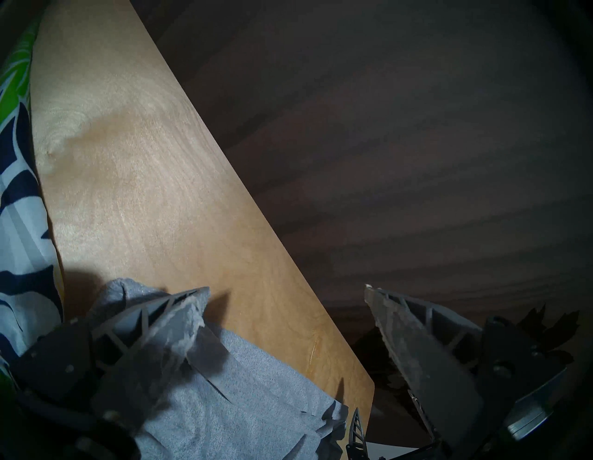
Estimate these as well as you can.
Point (317, 57) is at a depth of 577 mm.
Point (301, 276) is at a depth of 355 mm.
Point (179, 54) is at a depth of 679 mm.
Point (328, 301) is at a depth of 1246 mm.
Point (405, 301) is at a depth of 88 mm.
Point (412, 178) is at a depth of 687 mm.
The camera is separated from point (81, 150) by 144 mm.
